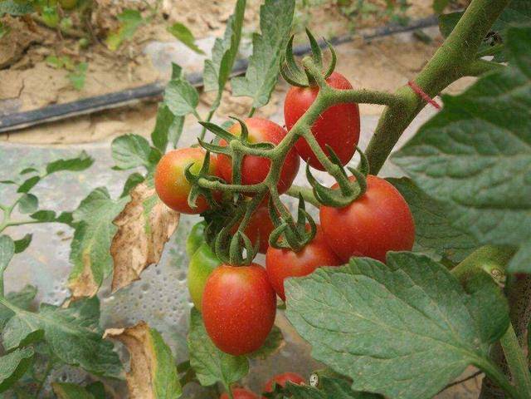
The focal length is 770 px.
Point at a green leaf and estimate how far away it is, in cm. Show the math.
Location: (93, 241)
Edge pixels: (82, 296), (104, 187)
Size in pixels = sqrt((104 - 82)**2 + (296 - 187)**2) = 111 px
Real size ~ 5.5 cm
Distance from the camera = focal length * real size / size in pixels = 770 * 5.5 / 111 = 38.2 cm
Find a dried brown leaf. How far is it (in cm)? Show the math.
Location: (140, 235)
Edge pixels: (114, 291), (154, 190)
Size in pixels = sqrt((154 - 114)**2 + (291 - 190)**2) = 109 px
Real size ~ 5.0 cm
Distance from the camera = focal length * real size / size in pixels = 770 * 5.0 / 109 = 35.3 cm
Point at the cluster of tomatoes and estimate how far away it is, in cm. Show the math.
Location: (332, 242)
Edge pixels: (200, 309), (357, 105)
Size in pixels = sqrt((357 - 200)**2 + (309 - 105)**2) = 257 px
Real size ~ 10.1 cm
Distance from the camera = focal length * real size / size in pixels = 770 * 10.1 / 257 = 30.3 cm
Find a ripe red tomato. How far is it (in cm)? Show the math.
Location: (327, 123)
Edge pixels: (303, 87), (348, 160)
Size in pixels = sqrt((348 - 303)**2 + (160 - 87)**2) = 86 px
Real size ~ 3.3 cm
Distance from the camera = focal length * real size / size in pixels = 770 * 3.3 / 86 = 29.5 cm
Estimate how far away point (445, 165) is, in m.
0.220
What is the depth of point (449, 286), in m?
0.262
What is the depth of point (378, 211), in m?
0.276
